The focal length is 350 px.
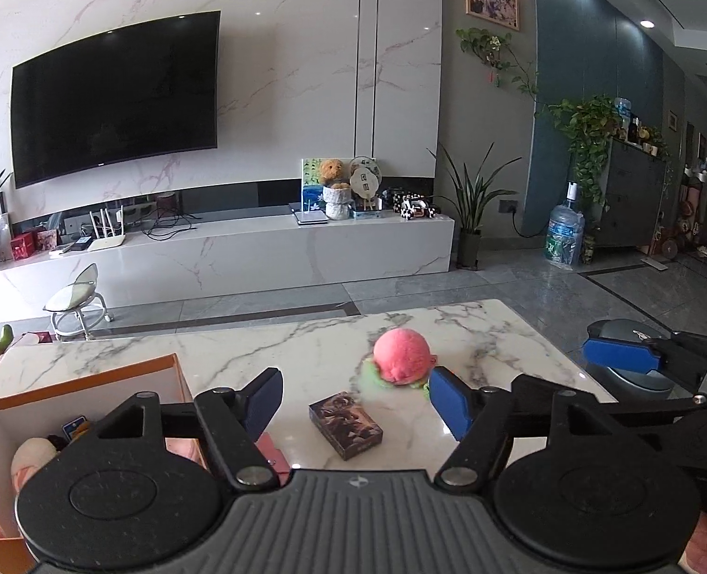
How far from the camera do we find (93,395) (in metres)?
0.315

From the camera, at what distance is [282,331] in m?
0.624

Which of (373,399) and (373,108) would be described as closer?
(373,399)

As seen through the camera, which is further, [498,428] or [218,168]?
[218,168]

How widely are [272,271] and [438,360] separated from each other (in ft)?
3.936

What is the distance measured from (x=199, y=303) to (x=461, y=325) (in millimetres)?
1268

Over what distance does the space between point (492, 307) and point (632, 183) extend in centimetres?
249.0

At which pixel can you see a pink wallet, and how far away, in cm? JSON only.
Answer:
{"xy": [272, 451], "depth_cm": 35.9}

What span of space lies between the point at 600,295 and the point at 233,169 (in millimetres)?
2178

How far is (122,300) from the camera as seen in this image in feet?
4.711

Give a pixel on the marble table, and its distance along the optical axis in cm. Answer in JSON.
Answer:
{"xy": [286, 348], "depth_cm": 57.7}

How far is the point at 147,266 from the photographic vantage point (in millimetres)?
1418

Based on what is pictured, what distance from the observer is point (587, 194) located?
2.065m

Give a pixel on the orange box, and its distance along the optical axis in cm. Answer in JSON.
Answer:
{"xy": [90, 381], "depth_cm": 31.0}

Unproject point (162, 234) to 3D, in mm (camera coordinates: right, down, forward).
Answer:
(-911, -253, 1481)

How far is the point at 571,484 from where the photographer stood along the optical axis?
0.159ft

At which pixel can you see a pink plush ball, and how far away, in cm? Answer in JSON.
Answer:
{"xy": [401, 362], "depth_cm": 47.1}

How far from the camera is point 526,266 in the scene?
2.043m

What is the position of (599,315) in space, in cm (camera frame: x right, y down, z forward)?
(129.6, 14.5, 150.4)

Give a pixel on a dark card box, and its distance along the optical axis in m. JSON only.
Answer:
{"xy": [346, 426], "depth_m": 0.397}

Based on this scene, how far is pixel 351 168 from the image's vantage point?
171.8 centimetres

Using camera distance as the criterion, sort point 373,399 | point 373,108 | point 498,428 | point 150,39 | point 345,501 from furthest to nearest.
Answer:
1. point 373,108
2. point 150,39
3. point 373,399
4. point 498,428
5. point 345,501
